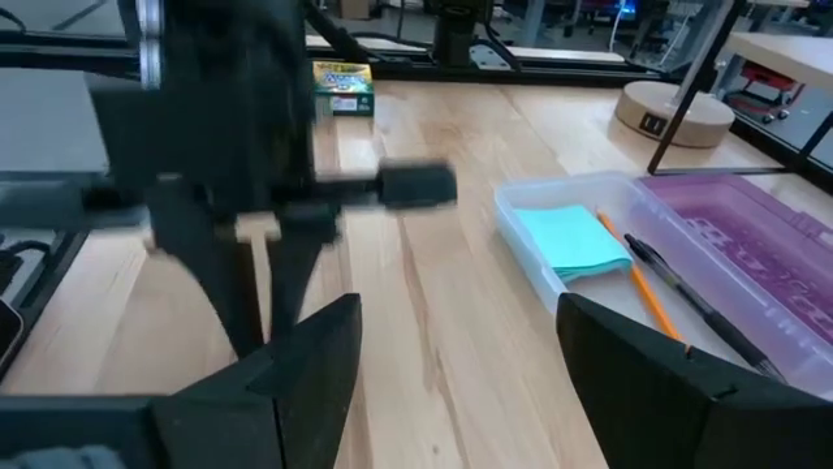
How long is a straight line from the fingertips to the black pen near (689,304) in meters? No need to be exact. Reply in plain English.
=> Straight-line range from the fingertips to the black pen near (689,304): 0.27 m.
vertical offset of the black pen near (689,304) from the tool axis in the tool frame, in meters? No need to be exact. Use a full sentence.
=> The gripper's vertical error to the black pen near (689,304), expressed in its own frame, is 0.10 m down.
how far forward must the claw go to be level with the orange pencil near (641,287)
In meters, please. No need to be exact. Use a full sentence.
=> The axial distance from the jaws to the orange pencil near (641,287) is 0.18 m.
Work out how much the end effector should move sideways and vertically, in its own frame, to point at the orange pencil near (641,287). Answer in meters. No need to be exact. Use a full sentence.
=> The alignment correction needed for the orange pencil near (641,287) in the end effector's frame is 0.15 m right and 0.09 m down.
